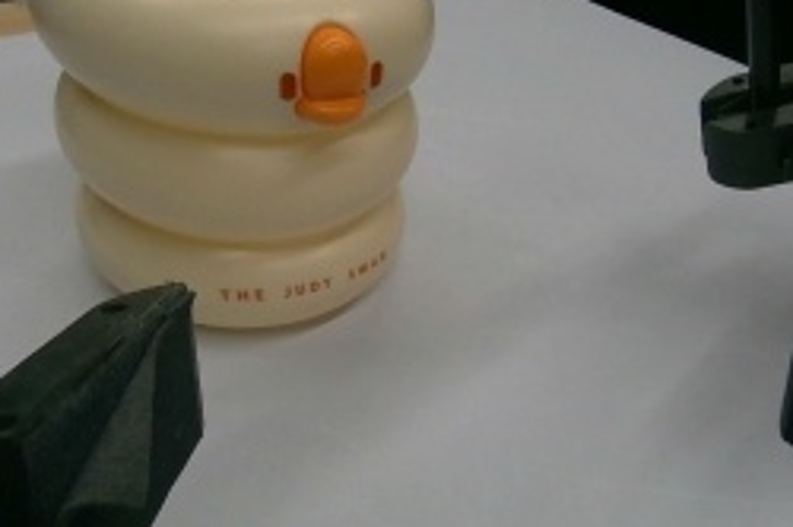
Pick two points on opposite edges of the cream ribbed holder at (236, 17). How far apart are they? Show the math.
Physical size ≈ 9.7 cm
Edge pixels: (55, 115), (417, 115)
Size in pixels = 417 - 55 = 362 px
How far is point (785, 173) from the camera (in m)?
0.187
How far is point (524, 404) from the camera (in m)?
0.205
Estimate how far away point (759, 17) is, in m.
0.166
